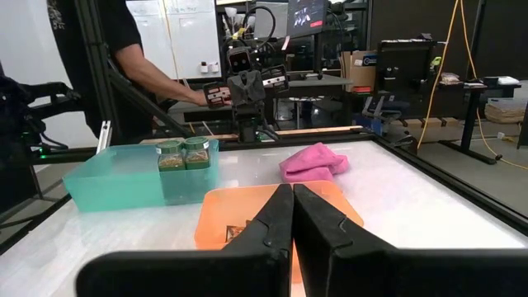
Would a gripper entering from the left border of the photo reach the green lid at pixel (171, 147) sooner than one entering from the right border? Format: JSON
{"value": "yes"}

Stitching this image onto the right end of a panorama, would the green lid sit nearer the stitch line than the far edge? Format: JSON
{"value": "yes"}

